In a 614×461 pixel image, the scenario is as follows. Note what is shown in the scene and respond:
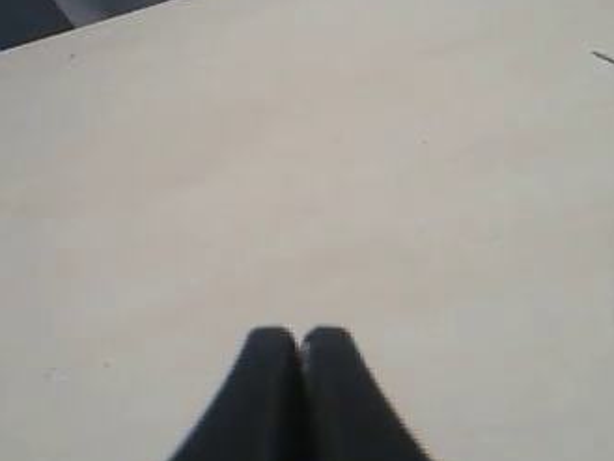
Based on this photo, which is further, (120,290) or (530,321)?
(120,290)

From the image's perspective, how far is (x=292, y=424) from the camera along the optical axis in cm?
9.3

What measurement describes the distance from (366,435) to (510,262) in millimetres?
326

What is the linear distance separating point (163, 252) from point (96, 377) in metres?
0.08

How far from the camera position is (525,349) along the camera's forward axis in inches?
14.59

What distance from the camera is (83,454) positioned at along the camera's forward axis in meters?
0.39

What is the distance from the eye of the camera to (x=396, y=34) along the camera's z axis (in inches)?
22.32

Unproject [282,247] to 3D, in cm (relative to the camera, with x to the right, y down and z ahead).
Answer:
(-1.2, 0.8, 45.2)

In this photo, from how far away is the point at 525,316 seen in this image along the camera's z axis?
0.38 metres

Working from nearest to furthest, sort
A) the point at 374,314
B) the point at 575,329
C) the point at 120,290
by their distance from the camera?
1. the point at 575,329
2. the point at 374,314
3. the point at 120,290

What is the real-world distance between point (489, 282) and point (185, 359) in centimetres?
13.8

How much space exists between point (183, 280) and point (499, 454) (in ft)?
0.59

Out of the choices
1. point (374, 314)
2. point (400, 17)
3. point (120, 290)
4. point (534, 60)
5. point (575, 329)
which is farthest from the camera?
point (400, 17)

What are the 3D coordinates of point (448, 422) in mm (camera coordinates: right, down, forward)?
(53, 72, 357)

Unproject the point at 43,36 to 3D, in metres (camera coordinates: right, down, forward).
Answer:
(-0.297, -0.219, 1.020)

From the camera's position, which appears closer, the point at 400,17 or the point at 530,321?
the point at 530,321

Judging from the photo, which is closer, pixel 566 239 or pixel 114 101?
pixel 566 239

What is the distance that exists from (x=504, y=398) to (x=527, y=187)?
11.9cm

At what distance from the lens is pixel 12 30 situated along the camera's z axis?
3.363 feet

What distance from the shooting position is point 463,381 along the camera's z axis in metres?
0.37

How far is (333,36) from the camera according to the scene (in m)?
0.59

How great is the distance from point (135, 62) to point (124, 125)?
0.250 ft

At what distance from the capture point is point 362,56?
21.95 inches
